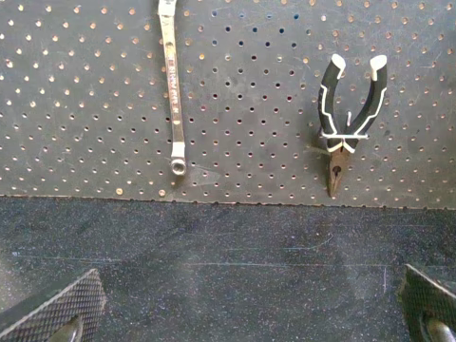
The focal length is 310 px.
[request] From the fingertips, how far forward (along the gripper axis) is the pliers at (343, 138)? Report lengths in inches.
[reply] 8.7 inches
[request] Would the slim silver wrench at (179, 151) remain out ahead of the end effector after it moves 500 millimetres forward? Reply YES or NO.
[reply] NO
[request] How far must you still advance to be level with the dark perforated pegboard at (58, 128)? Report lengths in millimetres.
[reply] 241 millimetres
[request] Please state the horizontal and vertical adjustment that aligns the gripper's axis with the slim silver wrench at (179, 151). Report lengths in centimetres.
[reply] left: 8.7 centimetres, then down: 5.7 centimetres
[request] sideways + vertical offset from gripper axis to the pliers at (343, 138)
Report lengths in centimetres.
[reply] right: 8.4 centimetres, then down: 3.1 centimetres
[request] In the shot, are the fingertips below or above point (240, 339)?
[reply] above
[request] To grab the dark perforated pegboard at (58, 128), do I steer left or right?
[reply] left
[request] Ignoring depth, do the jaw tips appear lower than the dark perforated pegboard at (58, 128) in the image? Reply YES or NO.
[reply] YES
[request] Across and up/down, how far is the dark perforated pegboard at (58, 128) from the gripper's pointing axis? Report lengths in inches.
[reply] left: 8.7 inches, then down: 1.4 inches
